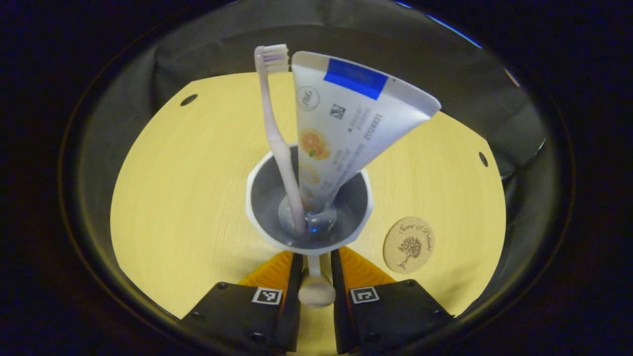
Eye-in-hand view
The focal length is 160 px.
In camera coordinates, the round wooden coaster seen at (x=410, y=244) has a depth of 0.190 meters.
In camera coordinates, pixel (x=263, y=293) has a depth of 0.065 meters.
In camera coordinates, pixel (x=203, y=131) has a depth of 0.245 meters.
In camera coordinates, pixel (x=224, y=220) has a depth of 0.190 meters.
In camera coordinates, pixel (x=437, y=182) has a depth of 0.234 meters.
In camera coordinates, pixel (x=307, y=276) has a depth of 0.097 meters.
